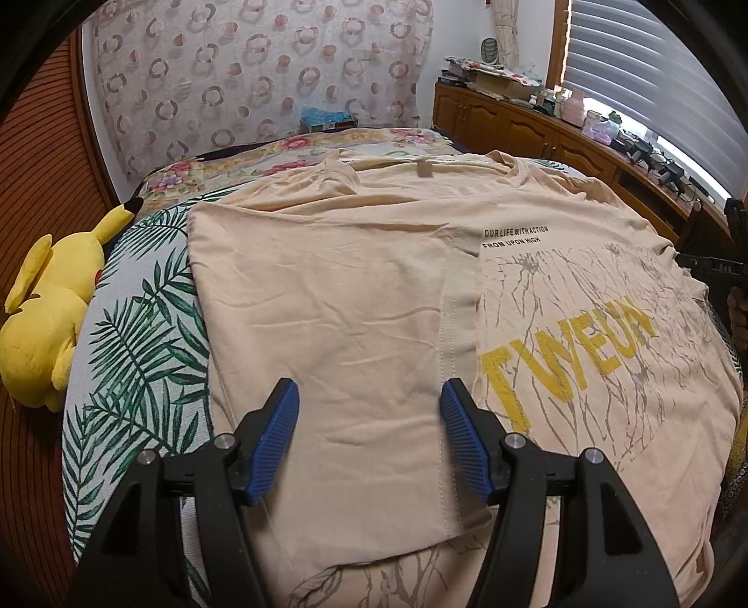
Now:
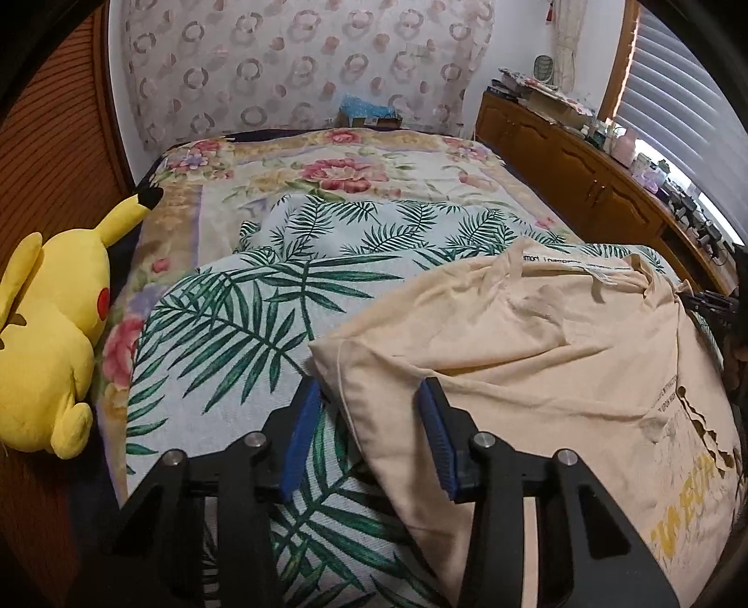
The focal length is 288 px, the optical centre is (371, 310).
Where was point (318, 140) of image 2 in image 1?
[275, 149]
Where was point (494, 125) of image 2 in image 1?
[449, 112]
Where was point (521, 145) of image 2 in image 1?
[474, 126]
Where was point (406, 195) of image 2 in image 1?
hidden
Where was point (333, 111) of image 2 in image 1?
[294, 123]
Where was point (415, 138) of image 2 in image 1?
[363, 133]
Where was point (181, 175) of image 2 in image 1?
[160, 194]
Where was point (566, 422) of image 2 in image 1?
[339, 230]
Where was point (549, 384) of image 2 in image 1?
[332, 213]
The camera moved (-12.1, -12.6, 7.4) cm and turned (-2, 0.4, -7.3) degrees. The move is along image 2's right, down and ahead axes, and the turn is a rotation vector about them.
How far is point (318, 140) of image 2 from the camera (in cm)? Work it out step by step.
Same point in image 1: (275, 149)
Lens distortion: too large to triangulate
Depth by eye ≈ 93.5 cm
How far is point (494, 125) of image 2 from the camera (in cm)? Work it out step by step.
Same point in image 1: (449, 112)
Lens distortion: too large to triangulate
Depth by eye ≈ 156.8 cm
